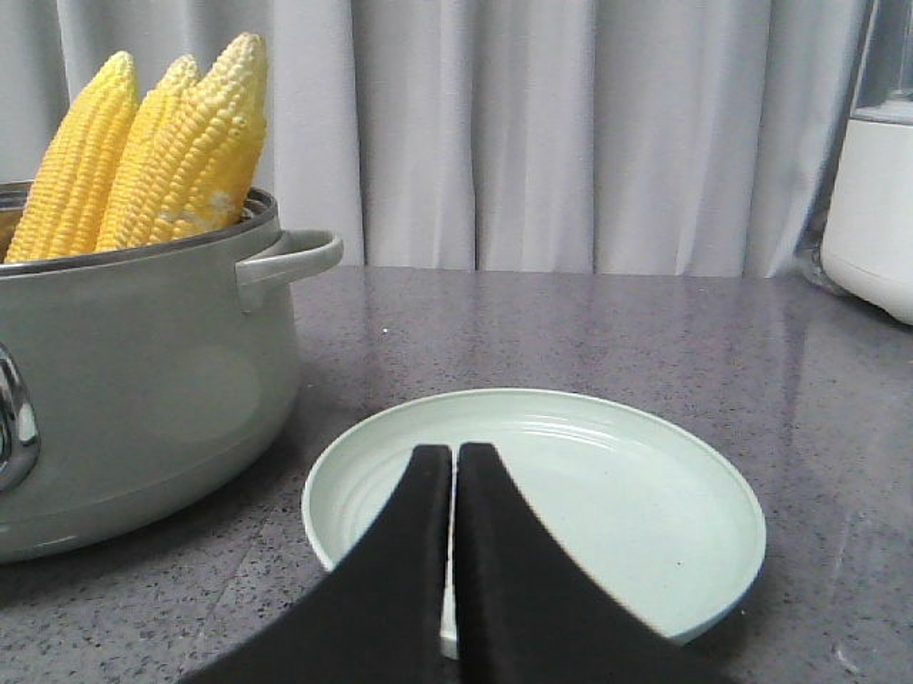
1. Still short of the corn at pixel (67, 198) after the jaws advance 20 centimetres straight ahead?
Yes.
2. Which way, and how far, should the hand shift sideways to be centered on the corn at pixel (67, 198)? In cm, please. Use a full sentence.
The side-to-side move that centers the gripper on the corn at pixel (67, 198) is 21.8 centimetres to the left.
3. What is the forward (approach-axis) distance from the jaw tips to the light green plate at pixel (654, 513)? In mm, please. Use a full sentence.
The approach-axis offset between the TCP and the light green plate at pixel (654, 513) is 171 millimetres.
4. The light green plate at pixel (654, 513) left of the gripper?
No.
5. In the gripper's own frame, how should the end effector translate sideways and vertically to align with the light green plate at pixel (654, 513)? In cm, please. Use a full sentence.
The sideways and vertical offset from the gripper's axis to the light green plate at pixel (654, 513) is 9.3 centimetres to the right and 13.2 centimetres down.
